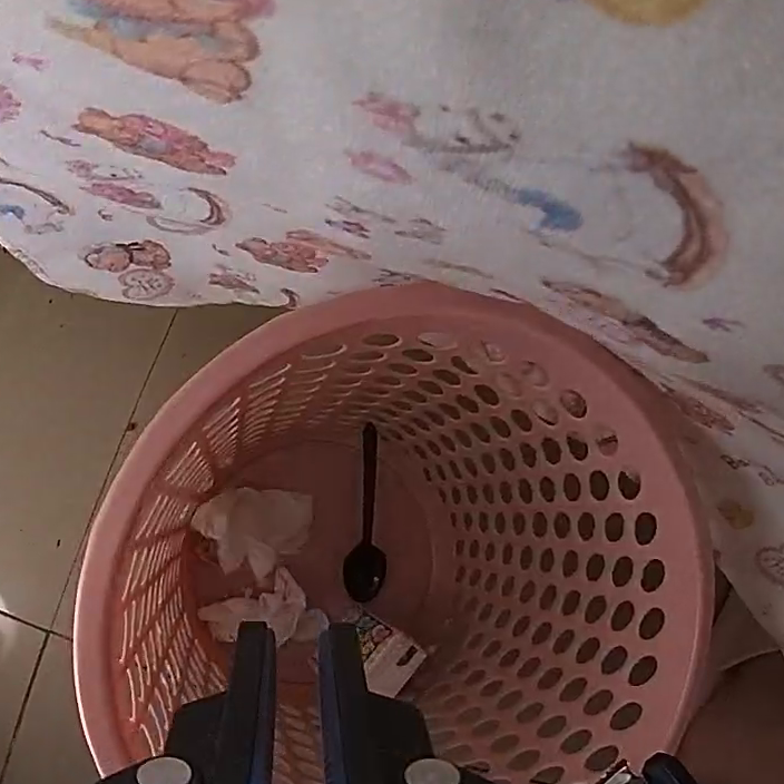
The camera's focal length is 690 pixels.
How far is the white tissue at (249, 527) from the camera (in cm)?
41.7
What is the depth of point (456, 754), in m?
0.325
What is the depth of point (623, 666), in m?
0.273
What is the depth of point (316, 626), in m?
0.423
